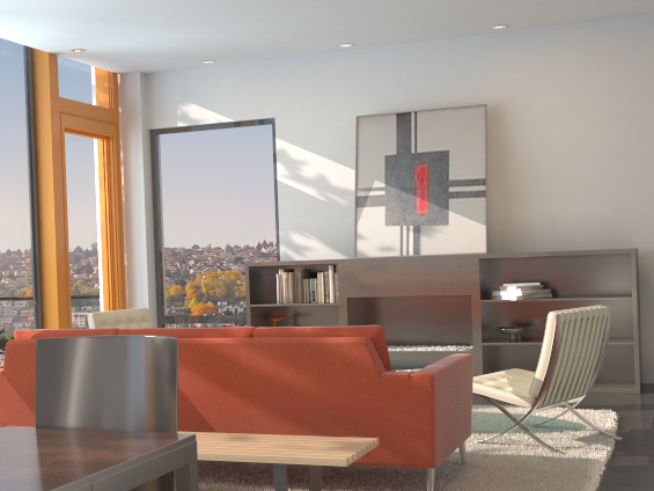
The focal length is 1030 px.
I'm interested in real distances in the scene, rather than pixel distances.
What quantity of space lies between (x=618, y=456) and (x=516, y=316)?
133 inches

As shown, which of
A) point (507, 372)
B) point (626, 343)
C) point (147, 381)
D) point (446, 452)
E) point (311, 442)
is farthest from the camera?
point (626, 343)

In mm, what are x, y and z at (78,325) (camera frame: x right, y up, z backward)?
(-2394, -774, -9719)

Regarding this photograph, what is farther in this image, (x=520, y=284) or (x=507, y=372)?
(x=520, y=284)

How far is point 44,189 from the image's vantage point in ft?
30.4

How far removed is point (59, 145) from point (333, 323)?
120 inches

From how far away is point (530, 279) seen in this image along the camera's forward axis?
9.18m

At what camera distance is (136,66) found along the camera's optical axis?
398 inches

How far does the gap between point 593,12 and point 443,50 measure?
1.39 m

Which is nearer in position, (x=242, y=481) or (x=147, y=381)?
(x=147, y=381)

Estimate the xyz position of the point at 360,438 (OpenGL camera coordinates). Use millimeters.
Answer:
(150, -872, -4647)

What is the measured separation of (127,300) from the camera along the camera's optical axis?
10526 millimetres

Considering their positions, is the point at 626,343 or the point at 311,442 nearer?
the point at 311,442

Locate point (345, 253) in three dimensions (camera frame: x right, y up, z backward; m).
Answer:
(0.17, -0.07, -9.87)

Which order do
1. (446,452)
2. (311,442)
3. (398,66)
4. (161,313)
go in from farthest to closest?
(161,313) → (398,66) → (446,452) → (311,442)

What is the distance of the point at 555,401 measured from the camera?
610 centimetres

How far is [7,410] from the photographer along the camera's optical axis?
5461 mm

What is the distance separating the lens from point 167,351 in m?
2.93

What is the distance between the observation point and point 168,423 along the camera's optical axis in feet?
9.49

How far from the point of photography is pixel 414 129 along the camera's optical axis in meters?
9.49

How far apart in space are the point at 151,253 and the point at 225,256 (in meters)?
0.80

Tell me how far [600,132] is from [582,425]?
11.0 ft

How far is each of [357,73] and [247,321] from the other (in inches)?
101
